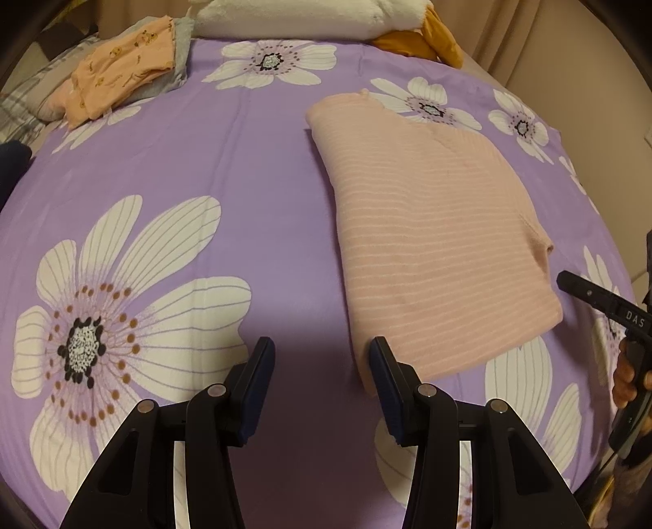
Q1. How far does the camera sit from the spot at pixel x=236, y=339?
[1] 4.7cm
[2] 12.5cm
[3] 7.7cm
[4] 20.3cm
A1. [2]

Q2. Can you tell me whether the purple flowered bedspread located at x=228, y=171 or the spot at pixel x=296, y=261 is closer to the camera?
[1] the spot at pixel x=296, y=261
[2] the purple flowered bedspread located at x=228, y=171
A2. [1]

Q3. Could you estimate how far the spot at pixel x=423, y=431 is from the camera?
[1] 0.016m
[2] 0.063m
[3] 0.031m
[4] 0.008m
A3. [2]

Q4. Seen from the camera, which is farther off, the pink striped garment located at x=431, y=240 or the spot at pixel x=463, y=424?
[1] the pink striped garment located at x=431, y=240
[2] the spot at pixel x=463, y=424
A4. [1]

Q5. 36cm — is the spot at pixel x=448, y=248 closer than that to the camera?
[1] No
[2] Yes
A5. [2]

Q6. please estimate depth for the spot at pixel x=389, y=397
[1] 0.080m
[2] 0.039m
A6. [1]

